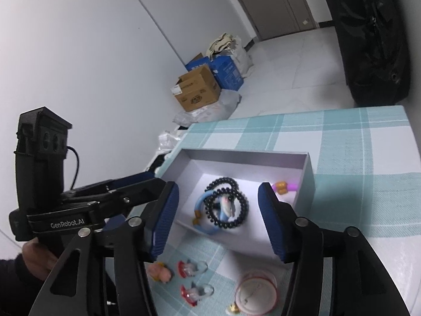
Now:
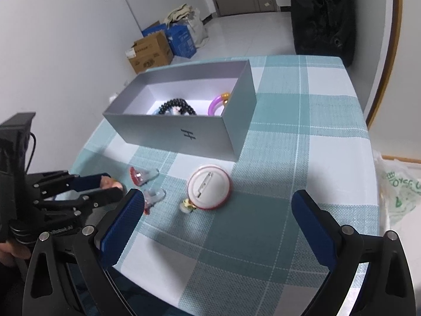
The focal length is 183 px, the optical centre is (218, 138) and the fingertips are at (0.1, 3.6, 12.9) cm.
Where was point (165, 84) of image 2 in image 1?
[213, 162]
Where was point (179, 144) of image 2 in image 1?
[229, 240]
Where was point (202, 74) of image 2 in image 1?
[256, 160]
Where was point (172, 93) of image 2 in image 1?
[221, 171]
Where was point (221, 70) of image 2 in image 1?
[278, 159]
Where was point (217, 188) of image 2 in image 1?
[265, 300]
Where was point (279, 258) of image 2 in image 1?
out of view
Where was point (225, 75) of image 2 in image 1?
[283, 164]
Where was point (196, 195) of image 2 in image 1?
[243, 302]
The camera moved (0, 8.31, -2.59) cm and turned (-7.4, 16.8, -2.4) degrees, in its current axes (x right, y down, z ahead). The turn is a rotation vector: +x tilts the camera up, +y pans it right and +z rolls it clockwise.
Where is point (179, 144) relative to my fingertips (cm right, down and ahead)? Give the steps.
Match in image 1: (229, 240)
Lens distortion: too large to triangulate
Depth ~ 19.6 cm
Right of the camera = (x - centre x) * depth / focal length = (179 - 218) * 19.6 / 183 = -4.2 cm
Down from the camera = (y - centre y) * depth / focal length = (144 - 138) * 19.6 / 183 = 0.6 cm
Offset = (right, down, depth) - fingertips = (-4.2, 0.6, 19.6) - (0.1, 3.6, 12.9) = (-4.3, -3.0, 6.7) cm
Between the fingers? no
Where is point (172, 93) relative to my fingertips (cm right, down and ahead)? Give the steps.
Match in image 1: (221, 171)
Lens distortion: small
Without the rotation = (221, 171) rotated by (7.4, -16.8, 2.4) degrees = (165, 147)
Shift in y = 147 - 93 = 54 px
Pixels from centre = 147 - 138 = 9 px
Depth = (focal length * move down - pixels from centre * move ahead) / shift = (183 * 8.31 - 9 * (-2.59)) / 54 = (1520.73 - (-23.31)) / 54 = 1544.04 / 54 = 28.6 cm
Right of the camera ~ -7.6 cm
Down from the camera ~ -7.3 cm
Offset = (right, down, depth) - fingertips = (-7.6, -7.3, 28.6) - (0.1, 3.6, 12.9) = (-7.7, -10.9, 15.7) cm
Between the fingers? no
